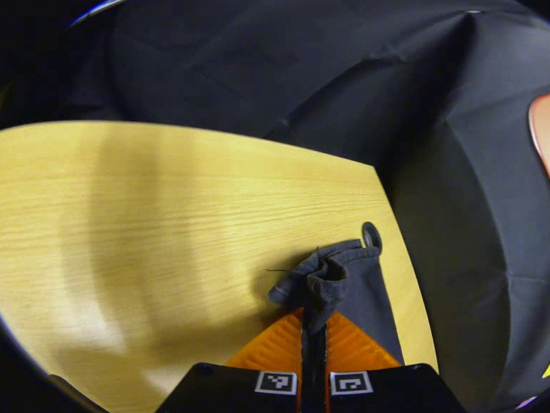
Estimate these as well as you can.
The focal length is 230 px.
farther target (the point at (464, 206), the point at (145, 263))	The point at (464, 206)
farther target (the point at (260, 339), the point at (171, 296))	The point at (171, 296)
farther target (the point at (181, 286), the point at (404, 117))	The point at (404, 117)
